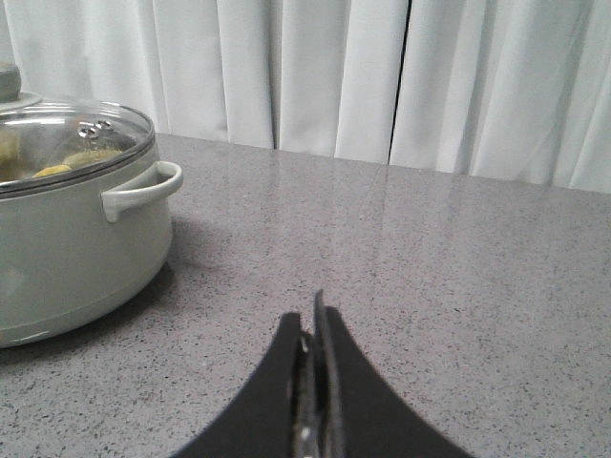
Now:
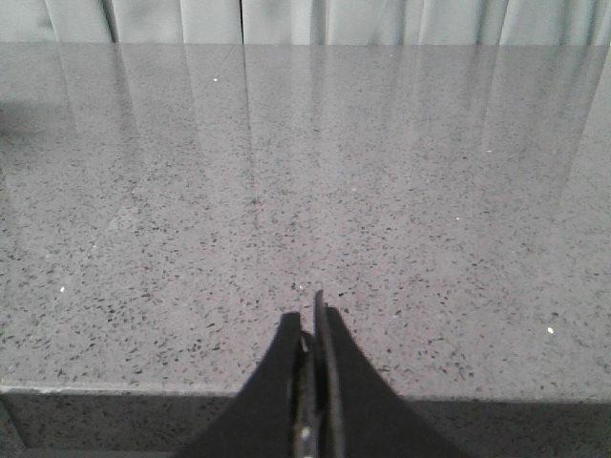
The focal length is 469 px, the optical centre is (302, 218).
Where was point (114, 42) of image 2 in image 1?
[274, 149]
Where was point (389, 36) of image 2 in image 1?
[539, 176]
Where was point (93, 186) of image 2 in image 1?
[257, 350]
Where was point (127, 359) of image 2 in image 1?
out of view
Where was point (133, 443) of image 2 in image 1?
out of view
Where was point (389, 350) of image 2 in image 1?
out of view
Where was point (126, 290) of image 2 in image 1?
out of view
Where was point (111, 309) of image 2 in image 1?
out of view
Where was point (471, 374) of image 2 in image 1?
out of view
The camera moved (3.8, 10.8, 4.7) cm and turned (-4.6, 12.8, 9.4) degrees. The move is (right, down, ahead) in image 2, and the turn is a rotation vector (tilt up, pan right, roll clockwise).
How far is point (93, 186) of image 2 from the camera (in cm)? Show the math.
Same point in image 1: (257, 350)
Lens distortion: small
Without the rotation = (257, 350) rotated by (4.6, -12.8, -9.4) degrees = (170, 329)
Shift in y = 329 - 186 = 143 px
Pixels from centre = 329 - 218 = 111 px
Depth = (focal length * move down - pixels from centre * move ahead) / shift = (469 * 10.8 - 111 * 4.7) / 143 = (5065.2 - 521.7) / 143 = 4543.5 / 143 = 31.8 cm
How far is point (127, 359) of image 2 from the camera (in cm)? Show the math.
Same point in image 1: out of view, so can't triangulate
Depth: about 19.3 cm
